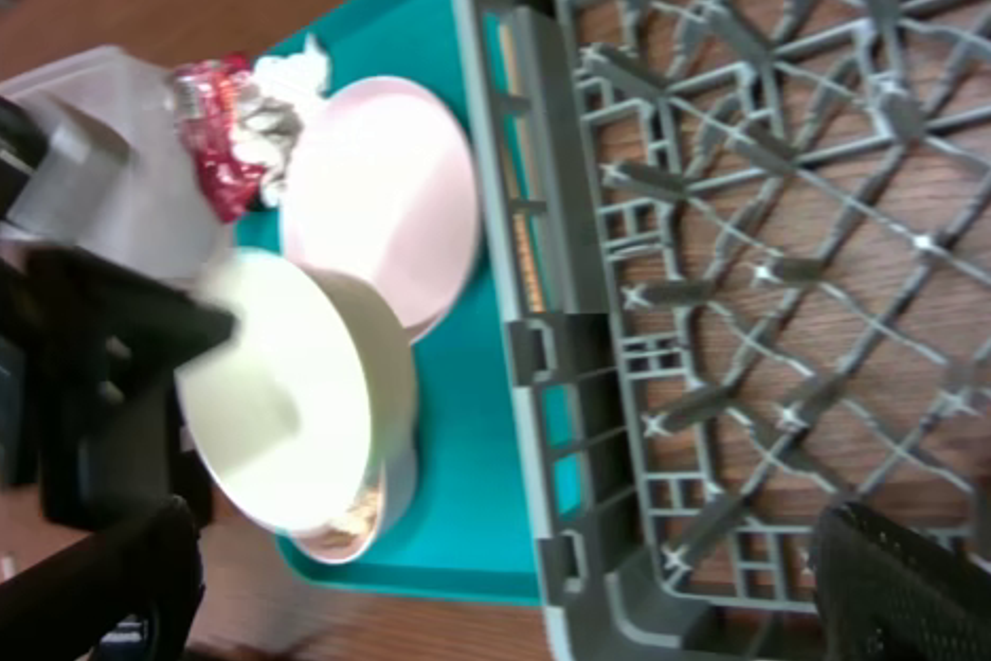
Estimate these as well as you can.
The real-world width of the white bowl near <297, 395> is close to 10 cm.
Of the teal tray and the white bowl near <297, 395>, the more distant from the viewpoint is the teal tray.
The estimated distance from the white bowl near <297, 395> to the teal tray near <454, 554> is 19 cm.
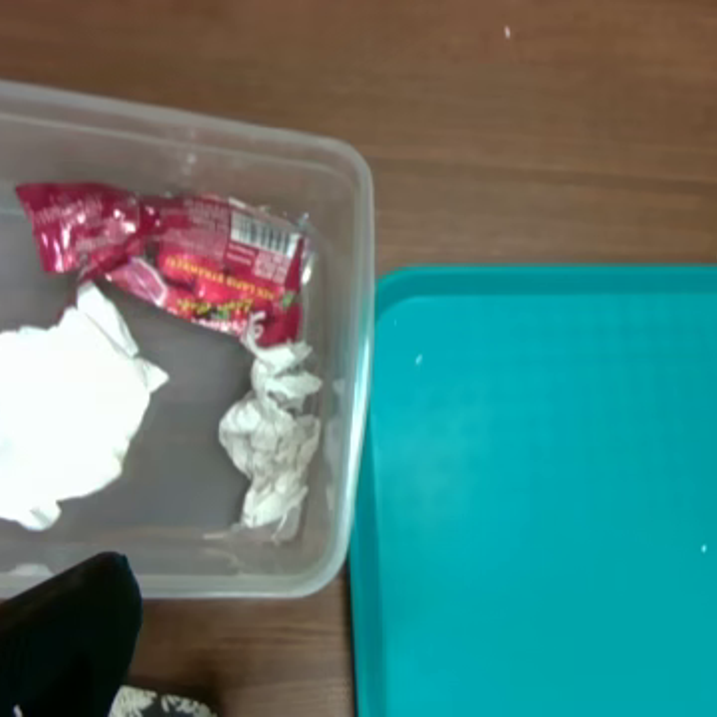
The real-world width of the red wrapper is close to 5 cm.
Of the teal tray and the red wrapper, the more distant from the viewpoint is the teal tray.
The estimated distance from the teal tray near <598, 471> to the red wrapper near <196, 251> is 25 cm.
